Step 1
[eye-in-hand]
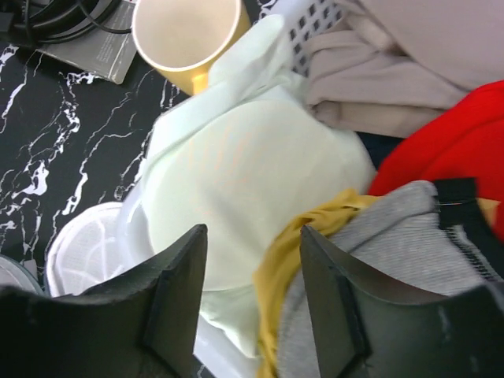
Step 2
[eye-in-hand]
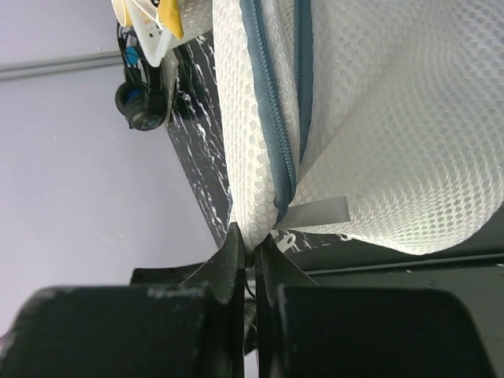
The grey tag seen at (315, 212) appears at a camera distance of 0.136 m.
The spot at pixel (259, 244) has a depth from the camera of 0.115 m.
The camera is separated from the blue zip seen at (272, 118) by 0.104 m.
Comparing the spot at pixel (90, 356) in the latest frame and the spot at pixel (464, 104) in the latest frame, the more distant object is the spot at pixel (464, 104) in the latest frame.
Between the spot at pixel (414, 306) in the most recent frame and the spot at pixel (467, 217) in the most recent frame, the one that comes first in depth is the spot at pixel (414, 306) in the most recent frame.
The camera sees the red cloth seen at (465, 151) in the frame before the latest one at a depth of 0.154 m.
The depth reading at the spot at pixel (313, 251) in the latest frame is 0.443 m.
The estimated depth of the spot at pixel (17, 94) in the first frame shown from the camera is 0.363 m.
